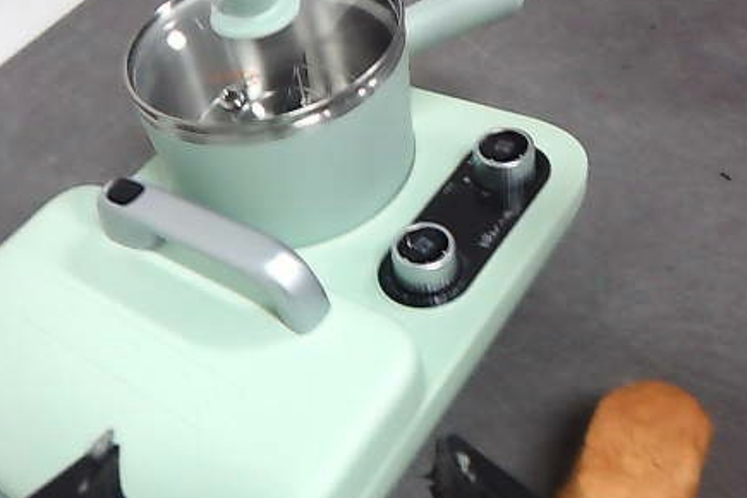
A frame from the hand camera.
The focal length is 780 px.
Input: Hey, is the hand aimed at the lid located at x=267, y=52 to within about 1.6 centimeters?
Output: No.
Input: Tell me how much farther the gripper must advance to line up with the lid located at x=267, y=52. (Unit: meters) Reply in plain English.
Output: The forward distance from the fingertips along the tool axis to the lid located at x=267, y=52 is 0.340 meters.
